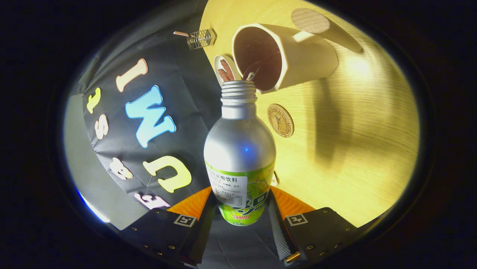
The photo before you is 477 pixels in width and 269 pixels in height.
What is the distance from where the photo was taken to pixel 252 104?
8.8 cm

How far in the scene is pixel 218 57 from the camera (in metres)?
0.333

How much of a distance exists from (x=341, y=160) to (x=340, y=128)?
0.075m

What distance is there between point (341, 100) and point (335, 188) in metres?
0.231

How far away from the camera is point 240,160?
0.083 metres

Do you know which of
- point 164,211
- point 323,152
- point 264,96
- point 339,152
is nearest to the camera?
point 164,211

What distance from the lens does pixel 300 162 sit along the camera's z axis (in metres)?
0.311

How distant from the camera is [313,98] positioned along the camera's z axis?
174 mm

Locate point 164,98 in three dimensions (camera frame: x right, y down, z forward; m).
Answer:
(-0.461, -0.277, 0.579)

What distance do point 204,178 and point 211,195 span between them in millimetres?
727

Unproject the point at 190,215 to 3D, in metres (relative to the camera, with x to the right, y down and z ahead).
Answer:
(-0.044, 0.074, 0.076)

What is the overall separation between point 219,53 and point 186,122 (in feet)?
1.526

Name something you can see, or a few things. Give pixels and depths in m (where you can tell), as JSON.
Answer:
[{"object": "small round coaster", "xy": [280, 120], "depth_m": 0.300}, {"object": "bottle", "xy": [240, 157], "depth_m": 0.082}, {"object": "little wire cage", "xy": [201, 38]}, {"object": "small dish", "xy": [225, 69], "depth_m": 0.364}, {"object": "cup", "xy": [283, 55]}, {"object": "pale wood table", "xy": [353, 149]}]

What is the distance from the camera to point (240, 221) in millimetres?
121

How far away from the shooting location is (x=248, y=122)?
0.290 ft

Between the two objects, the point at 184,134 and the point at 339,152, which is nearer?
the point at 339,152

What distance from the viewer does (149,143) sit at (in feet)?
2.001

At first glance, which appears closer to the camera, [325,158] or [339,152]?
[339,152]
